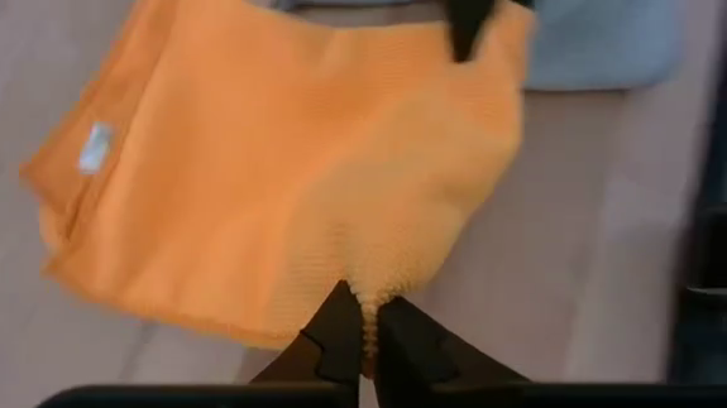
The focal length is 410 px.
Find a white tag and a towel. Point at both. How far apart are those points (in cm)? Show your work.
White tag: at (96, 147), depth ≈ 17.1 cm
Towel: at (276, 156), depth ≈ 17.8 cm
Offset in the image plane ≈ 7.5 cm
Depth offset = 17.8 − 17.1 = 0.7 cm
Distance = √(offset in the image plane² + depth offset²) = √(7.5² + 0.7²) = 7.5 cm
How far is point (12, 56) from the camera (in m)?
0.20
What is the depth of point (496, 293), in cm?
19.3
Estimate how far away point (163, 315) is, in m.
0.16
